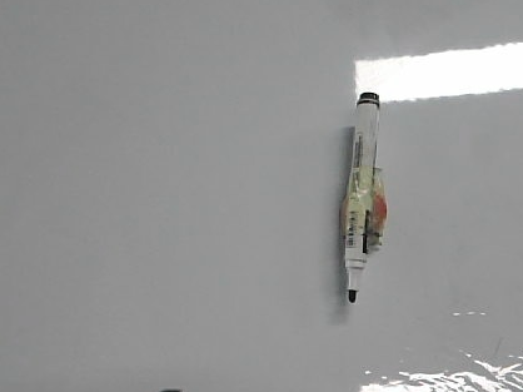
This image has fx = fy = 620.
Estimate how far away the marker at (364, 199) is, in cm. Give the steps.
Actual size ≈ 11.2 cm
Edges: (364, 93), (364, 266)
Size in pixels = 266 − 93 = 173 px
Depth = focal length × actual size / size in pixels = 620 × 11.2 / 173 = 40.1 cm
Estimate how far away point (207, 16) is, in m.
0.44
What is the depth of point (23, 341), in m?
0.39
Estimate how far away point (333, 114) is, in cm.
42.8
